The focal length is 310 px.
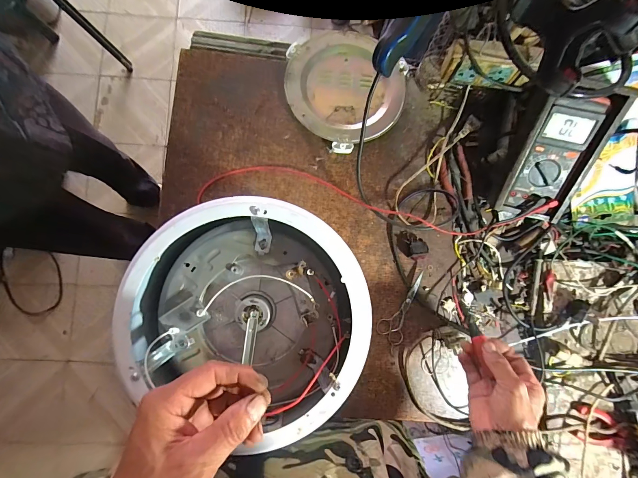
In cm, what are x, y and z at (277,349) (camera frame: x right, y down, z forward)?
(-4.9, 13.6, 37.9)

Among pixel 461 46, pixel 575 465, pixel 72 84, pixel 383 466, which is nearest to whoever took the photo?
pixel 383 466

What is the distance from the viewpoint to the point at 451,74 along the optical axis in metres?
0.453

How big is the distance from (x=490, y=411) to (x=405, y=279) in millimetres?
215

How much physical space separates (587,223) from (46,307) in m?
1.561

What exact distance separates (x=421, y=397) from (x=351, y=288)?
1.010 feet

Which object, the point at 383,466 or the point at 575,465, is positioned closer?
the point at 383,466

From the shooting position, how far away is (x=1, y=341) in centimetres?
109.9

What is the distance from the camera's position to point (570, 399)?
0.489 metres

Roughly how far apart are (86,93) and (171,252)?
47.42 inches

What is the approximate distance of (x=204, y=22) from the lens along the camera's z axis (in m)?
1.347

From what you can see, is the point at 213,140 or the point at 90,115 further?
the point at 90,115

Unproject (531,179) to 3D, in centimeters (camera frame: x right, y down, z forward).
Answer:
(33.4, -9.3, 48.6)

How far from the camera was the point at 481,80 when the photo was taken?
1.491ft

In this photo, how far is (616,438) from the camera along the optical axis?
466 millimetres

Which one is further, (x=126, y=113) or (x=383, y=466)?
(x=126, y=113)

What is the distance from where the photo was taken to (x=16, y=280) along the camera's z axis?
1112 mm

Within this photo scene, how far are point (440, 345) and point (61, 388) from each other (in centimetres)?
140.4

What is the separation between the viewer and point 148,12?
1.299 m

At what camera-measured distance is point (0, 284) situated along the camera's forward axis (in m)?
1.107

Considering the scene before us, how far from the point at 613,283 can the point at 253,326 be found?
0.580 meters

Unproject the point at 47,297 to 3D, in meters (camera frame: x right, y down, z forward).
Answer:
(-0.960, 0.208, 1.124)

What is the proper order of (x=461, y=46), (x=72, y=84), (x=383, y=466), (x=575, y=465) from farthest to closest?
(x=72, y=84) > (x=575, y=465) > (x=461, y=46) > (x=383, y=466)
